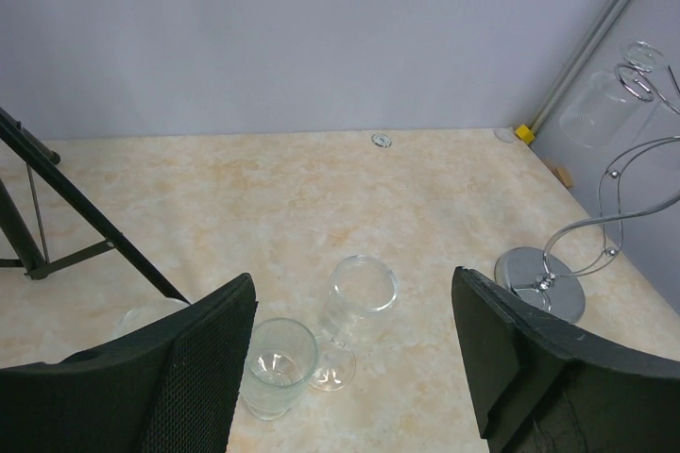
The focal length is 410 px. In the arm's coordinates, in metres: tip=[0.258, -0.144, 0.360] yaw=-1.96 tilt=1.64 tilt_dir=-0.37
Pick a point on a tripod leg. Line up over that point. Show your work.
Tripod leg: pixel (30, 252)
Going straight down, the gripper lands: below the image
Error right in the image: about -0.281 m
Error up in the image: about 0.179 m
Image right, in the arm's axes = (cos(yaw), sin(yaw)) = (cos(-1.96), sin(-1.96)) = (-0.379, -0.925)
Image up, in the arm's axes = (-sin(yaw), cos(yaw)) = (0.925, -0.379)
Move = error right * image right + error up * image up = -0.281 * (-0.379, -0.925) + 0.179 * (0.925, -0.379) = (0.272, 0.192) m
New position = tip + move = (0.258, -0.144) + (0.272, 0.192) = (0.530, 0.048) m
Length of the move = sqrt(0.272^2 + 0.192^2) = 0.333 m
Already lined up (within 0.02 m)? 0.333 >= 0.02, so no
